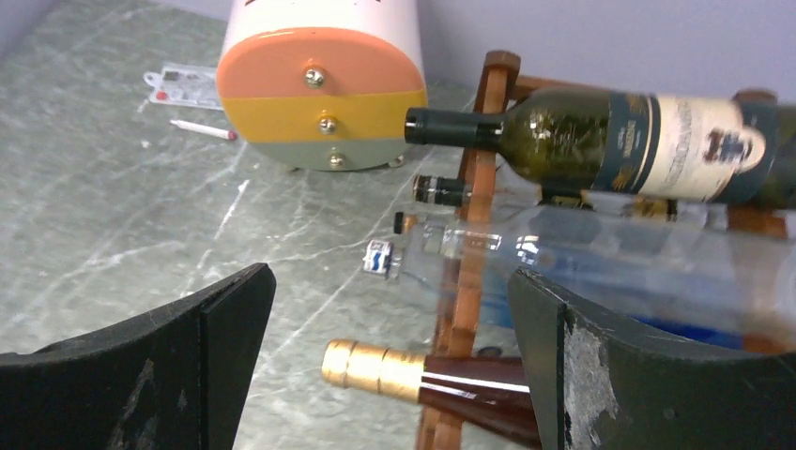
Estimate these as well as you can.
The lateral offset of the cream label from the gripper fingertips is 0.191 meters to the right.
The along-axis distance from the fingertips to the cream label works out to 0.124 meters.
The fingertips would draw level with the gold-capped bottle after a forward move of 0.007 meters.
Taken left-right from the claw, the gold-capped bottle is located 0.012 meters to the left.
